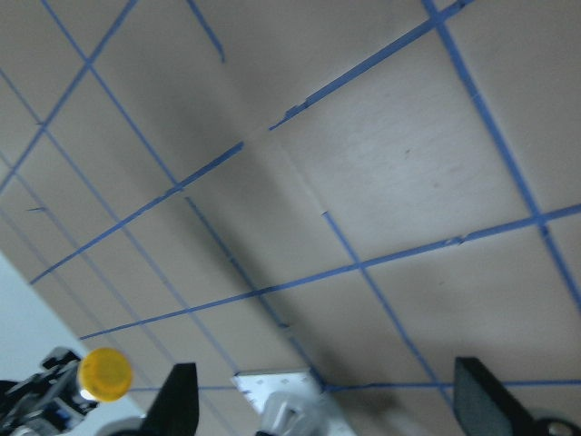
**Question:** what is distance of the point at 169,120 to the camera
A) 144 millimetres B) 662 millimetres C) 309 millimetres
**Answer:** B

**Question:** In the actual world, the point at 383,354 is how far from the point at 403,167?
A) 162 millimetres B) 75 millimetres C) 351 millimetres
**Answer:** C

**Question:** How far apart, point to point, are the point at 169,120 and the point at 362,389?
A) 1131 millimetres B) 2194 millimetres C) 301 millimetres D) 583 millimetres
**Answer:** D

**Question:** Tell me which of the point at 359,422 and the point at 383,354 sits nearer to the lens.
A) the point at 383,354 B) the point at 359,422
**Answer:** A

